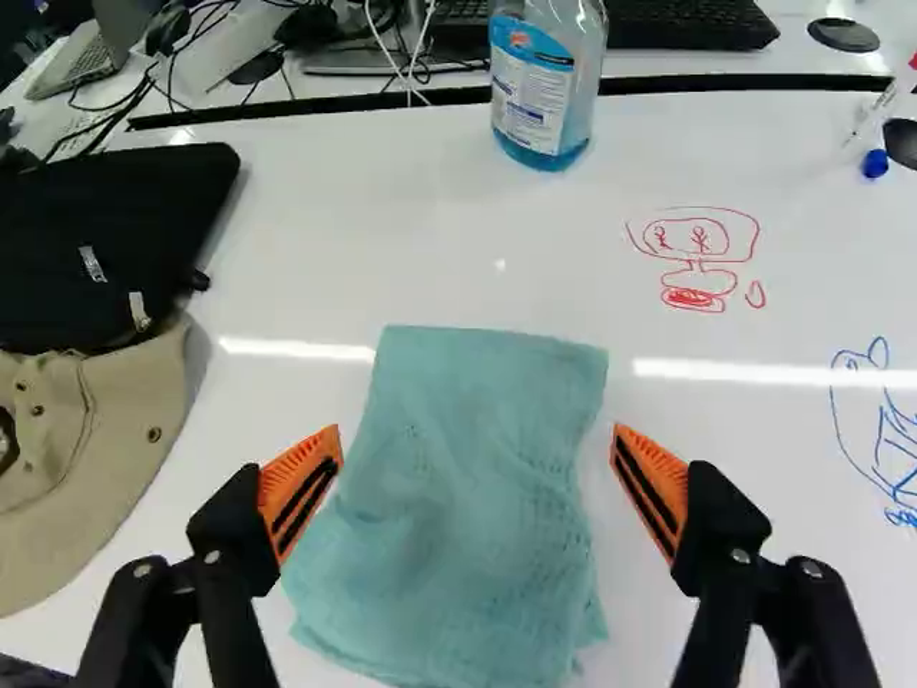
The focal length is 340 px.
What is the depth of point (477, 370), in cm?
25.0
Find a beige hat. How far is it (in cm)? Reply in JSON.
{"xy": [93, 446], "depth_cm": 27.2}
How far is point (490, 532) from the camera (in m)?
0.207
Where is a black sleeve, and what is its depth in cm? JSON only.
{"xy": [115, 244], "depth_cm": 31.6}
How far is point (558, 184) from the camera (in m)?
0.358
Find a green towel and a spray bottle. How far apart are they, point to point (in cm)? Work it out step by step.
Green towel: at (459, 509), depth: about 21.3 cm
Spray bottle: at (546, 85), depth: about 29.5 cm
Difference across the image: about 33.9 cm
Depth difference = 29.5 - 21.3 = 8.2 cm
Distance = sqrt(difference across the image^2 + depth difference^2) = sqrt(33.9^2 + 8.2^2) = 34.9 cm
